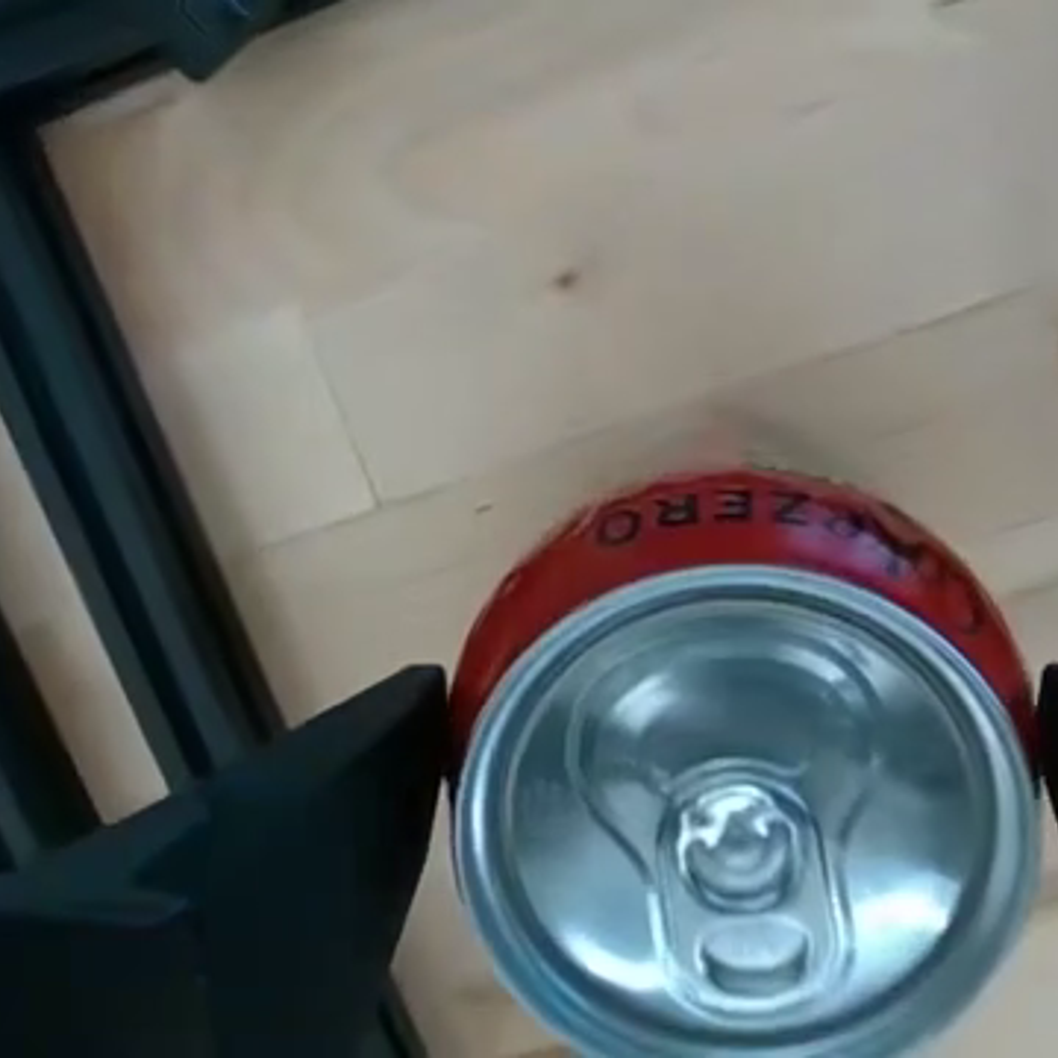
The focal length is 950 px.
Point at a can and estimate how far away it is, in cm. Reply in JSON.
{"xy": [747, 803], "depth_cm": 9.6}
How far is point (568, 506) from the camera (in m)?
0.21
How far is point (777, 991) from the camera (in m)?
0.10
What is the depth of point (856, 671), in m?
0.10
